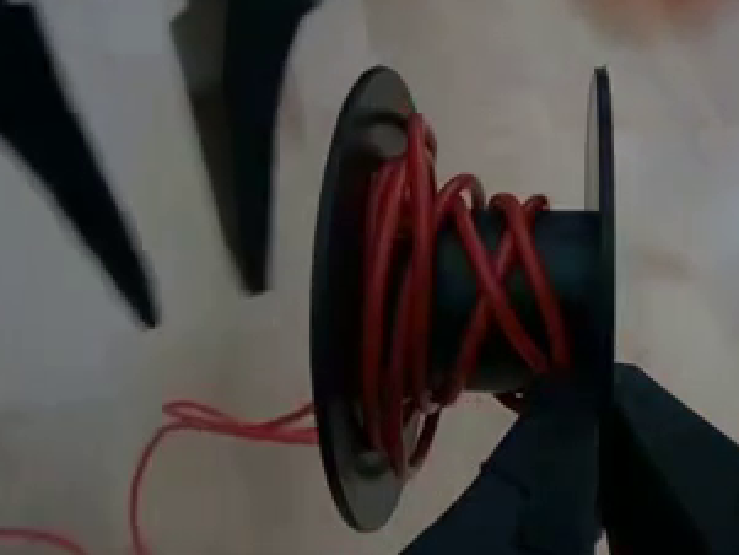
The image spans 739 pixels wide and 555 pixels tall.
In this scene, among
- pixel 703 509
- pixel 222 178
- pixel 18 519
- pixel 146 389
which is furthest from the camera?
pixel 146 389

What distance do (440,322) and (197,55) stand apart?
12.2cm

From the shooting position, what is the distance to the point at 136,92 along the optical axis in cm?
39.9

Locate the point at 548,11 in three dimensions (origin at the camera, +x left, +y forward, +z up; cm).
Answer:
(-10.9, 47.2, 16.3)

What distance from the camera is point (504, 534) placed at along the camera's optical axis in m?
0.06

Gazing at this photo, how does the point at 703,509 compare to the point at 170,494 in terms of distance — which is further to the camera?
the point at 170,494

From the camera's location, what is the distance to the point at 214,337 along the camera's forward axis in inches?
13.06

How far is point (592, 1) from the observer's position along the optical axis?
482 mm

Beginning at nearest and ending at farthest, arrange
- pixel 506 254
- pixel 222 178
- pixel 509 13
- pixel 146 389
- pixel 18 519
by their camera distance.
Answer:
1. pixel 506 254
2. pixel 222 178
3. pixel 18 519
4. pixel 146 389
5. pixel 509 13

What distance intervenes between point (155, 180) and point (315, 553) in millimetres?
178

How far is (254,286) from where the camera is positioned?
208 millimetres

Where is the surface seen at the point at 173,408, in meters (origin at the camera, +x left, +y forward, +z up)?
(0.070, 0.313, -0.048)

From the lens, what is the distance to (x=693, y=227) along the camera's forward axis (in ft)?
1.28

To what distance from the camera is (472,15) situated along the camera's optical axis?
460 mm

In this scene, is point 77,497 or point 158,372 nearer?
point 77,497

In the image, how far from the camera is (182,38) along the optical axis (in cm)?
21.6

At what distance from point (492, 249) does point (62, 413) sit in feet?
0.78

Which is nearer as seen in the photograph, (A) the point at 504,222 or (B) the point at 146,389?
(A) the point at 504,222

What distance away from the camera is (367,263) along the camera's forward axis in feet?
0.36

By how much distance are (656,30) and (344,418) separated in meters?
0.45

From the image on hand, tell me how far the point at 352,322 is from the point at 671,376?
0.27 meters

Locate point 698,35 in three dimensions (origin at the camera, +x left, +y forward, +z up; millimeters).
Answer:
(-209, 478, 155)

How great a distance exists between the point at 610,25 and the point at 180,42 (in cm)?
33.4
